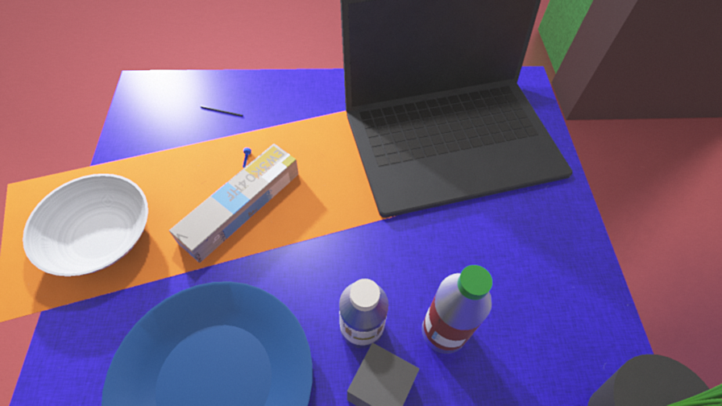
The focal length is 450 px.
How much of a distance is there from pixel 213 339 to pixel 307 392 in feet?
0.44

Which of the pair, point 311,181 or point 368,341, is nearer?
point 368,341

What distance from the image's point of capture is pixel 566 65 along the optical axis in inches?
70.38

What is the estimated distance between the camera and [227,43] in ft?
6.57

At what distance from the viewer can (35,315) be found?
1.33m

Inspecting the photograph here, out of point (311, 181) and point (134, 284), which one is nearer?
point (134, 284)

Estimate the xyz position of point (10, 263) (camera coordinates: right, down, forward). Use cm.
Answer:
(-45.5, 7.9, 58.5)

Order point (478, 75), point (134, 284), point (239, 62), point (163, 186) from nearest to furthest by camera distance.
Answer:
point (134, 284), point (163, 186), point (478, 75), point (239, 62)

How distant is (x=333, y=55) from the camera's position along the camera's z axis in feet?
6.49

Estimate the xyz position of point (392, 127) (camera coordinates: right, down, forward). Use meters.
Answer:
(0.050, -0.119, 0.711)

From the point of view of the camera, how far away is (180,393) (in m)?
0.51

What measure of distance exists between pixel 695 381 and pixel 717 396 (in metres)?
0.08

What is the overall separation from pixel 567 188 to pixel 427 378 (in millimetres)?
357

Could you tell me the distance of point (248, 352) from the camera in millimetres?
531

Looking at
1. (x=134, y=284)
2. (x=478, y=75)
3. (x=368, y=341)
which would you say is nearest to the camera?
(x=368, y=341)

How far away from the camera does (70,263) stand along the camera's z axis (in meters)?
0.58

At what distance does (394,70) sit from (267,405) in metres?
0.49

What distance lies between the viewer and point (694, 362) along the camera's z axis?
4.311 feet

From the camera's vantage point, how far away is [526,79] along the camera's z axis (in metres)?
0.80

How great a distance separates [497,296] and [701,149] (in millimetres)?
1668

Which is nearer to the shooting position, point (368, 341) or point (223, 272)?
point (368, 341)

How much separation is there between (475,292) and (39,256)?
0.53 metres

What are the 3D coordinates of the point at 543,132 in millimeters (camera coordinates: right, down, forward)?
(289, -112, 715)
